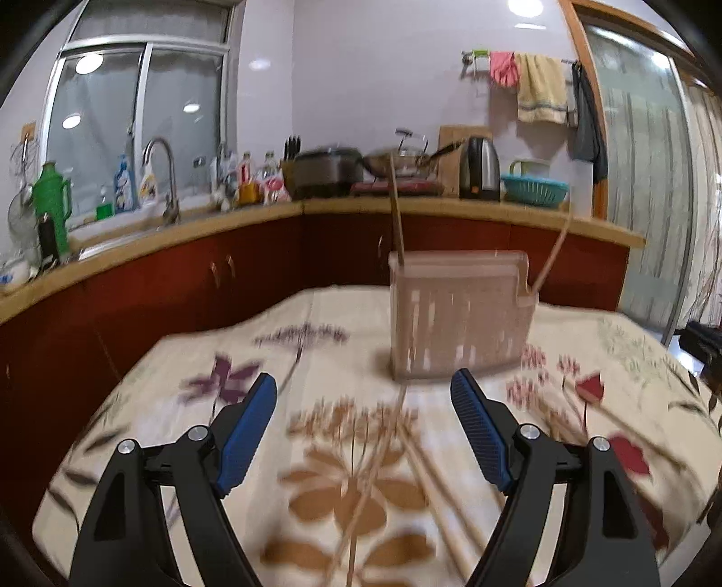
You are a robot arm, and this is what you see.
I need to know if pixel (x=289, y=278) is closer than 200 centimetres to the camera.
yep
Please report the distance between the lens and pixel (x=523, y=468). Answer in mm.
59 millimetres
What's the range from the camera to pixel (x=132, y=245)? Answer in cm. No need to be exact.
47 centimetres
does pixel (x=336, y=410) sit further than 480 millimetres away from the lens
nope
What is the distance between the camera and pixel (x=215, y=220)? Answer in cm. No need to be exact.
68 centimetres
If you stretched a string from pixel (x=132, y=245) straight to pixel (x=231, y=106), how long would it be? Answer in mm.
1198 millimetres
